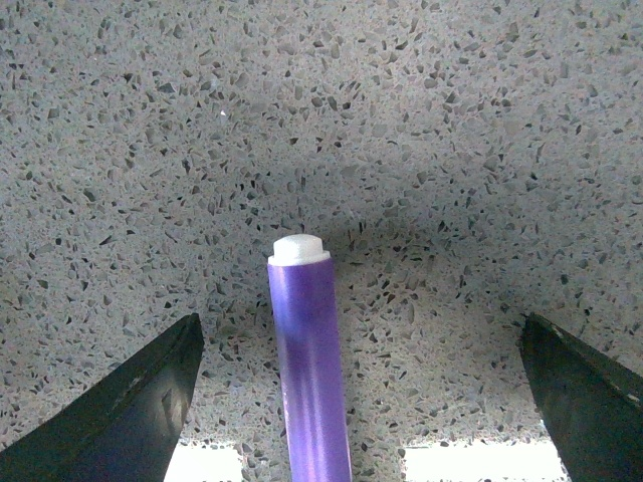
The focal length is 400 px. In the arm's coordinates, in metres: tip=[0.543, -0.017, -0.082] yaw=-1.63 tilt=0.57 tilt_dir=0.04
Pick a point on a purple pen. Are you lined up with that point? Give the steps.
Purple pen: pixel (299, 266)
Spot straight below the gripper: (356, 329)
Gap right in the picture ≈ -0.014 m
Gap up in the picture ≈ 0.016 m
Picture right, in the arm's axes = (cos(yaw), sin(yaw)) = (cos(-1.63), sin(-1.63)) = (-0.059, -0.998)
Picture up, in the arm's axes = (-sin(yaw), cos(yaw)) = (0.998, -0.059)
Move = gap right · picture right + gap up · picture up = -0.014 · (-0.059, -0.998) + 0.016 · (0.998, -0.059) = (0.017, 0.013) m
New position = tip + move = (0.543, -0.017) + (0.017, 0.013) = (0.560, -0.004) m
Length of the move = √(0.017² + 0.013²) = 0.021 m
Lined up (within 0.02 m)? 0.021 ≥ 0.02, so no
